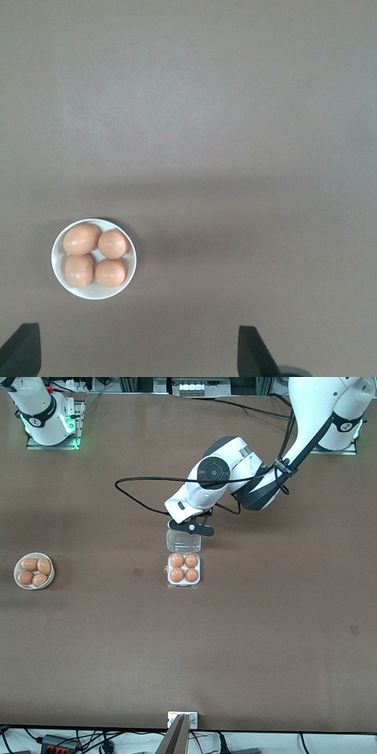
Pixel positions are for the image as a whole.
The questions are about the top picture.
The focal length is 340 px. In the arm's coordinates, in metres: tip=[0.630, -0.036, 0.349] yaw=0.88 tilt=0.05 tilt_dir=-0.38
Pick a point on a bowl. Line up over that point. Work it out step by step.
Bowl: at (57, 266)
Going straight down, the gripper lands at: (151, 212)
Gap right in the image ≈ -0.136 m
Gap up in the image ≈ -0.070 m
Image right, in the arm's axes = (cos(yaw), sin(yaw)) = (cos(0.88), sin(0.88)) = (0.637, 0.771)
Image up, in the arm's axes = (-sin(yaw), cos(yaw)) = (-0.771, 0.637)
Move = gap right × image right + gap up × image up = -0.136 × (0.637, 0.771) + (-0.070) × (-0.771, 0.637) = (-0.033, -0.149) m
Goal = tip + move = (0.630, -0.036) + (-0.033, -0.149) = (0.597, -0.185) m
Length of the move = √((-0.033)² + (-0.149)²) = 0.153 m
Lined up already (within 0.02 m)? 0.153 ≥ 0.02, so no
